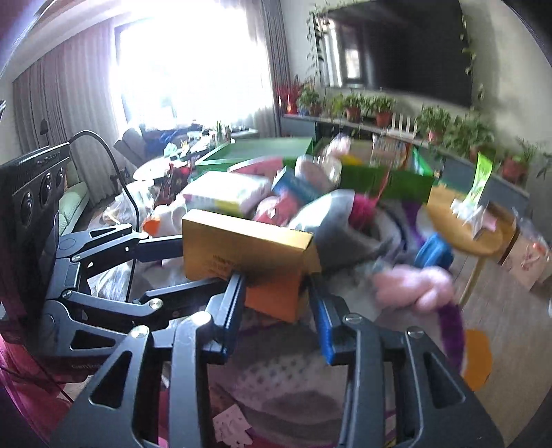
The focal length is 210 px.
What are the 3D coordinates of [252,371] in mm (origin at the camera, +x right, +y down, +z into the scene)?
(-25, 149, 177)

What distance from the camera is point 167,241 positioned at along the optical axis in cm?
15.4

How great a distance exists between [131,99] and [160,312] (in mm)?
2811

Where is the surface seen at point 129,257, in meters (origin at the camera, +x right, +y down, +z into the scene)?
(-0.118, 0.027, 0.138)

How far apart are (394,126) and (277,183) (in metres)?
1.636

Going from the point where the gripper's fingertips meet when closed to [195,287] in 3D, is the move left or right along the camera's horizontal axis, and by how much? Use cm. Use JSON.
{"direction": "left", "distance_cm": 5.0}

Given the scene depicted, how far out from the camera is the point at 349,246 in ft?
0.646

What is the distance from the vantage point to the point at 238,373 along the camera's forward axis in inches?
6.92

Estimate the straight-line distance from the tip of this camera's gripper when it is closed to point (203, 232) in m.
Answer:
0.058

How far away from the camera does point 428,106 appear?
3.647 feet

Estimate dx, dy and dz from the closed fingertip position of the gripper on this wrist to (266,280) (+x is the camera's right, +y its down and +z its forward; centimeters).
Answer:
(-0.7, -0.3, -0.8)

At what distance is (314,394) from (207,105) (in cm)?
282.9

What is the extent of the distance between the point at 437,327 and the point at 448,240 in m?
0.381

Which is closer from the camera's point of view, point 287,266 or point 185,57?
point 287,266

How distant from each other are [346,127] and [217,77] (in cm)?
173.3

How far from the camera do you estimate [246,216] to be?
0.295 m

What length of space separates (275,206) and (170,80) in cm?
270.3

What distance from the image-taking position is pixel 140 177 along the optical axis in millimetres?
1104

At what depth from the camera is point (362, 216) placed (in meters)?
0.281

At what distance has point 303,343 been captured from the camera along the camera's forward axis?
19.2 centimetres

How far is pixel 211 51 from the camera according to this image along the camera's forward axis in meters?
1.878

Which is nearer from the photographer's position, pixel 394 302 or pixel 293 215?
pixel 394 302

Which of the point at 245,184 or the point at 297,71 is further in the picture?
the point at 297,71

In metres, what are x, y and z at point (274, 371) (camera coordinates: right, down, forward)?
(-0.003, 0.145, 0.172)

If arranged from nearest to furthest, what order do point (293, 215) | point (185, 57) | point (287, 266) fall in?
point (287, 266), point (293, 215), point (185, 57)

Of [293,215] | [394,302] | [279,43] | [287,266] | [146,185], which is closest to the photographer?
[287,266]

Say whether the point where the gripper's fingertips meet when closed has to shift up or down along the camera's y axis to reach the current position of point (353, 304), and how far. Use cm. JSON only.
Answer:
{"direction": "down", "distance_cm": 4.0}
